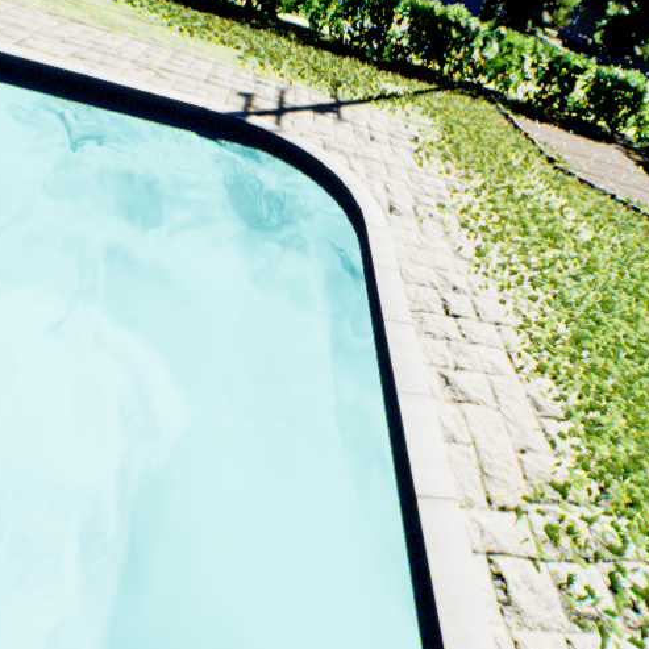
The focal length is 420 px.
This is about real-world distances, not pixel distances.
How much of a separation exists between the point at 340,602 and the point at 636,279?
601cm

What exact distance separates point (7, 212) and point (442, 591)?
29.2 feet

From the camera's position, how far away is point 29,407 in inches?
216

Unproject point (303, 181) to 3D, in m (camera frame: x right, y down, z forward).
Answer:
(-0.33, -2.30, 6.60)

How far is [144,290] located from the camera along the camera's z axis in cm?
753

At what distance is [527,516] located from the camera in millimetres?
3004

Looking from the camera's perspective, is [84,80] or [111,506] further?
[84,80]

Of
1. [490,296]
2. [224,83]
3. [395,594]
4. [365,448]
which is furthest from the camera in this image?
[224,83]

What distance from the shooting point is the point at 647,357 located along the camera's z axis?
4.79 meters

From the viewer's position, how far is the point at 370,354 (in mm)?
4395

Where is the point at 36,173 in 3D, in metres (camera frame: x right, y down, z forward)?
(-4.82, -2.56, 7.09)

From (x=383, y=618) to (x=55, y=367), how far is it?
17.2ft

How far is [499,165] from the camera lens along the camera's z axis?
8383mm

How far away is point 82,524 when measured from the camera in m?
4.72

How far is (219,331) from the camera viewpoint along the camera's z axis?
23.9ft

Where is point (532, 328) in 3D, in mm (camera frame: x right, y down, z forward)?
(2302, 32, 4582)

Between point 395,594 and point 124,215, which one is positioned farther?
point 124,215

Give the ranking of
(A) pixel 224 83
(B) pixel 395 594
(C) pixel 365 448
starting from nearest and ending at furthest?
(B) pixel 395 594 < (C) pixel 365 448 < (A) pixel 224 83

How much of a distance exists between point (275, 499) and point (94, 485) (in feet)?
6.89

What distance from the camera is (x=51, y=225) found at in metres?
7.83

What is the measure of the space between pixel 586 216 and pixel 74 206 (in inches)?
371

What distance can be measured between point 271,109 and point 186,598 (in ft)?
23.1

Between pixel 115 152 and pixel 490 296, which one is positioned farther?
pixel 115 152
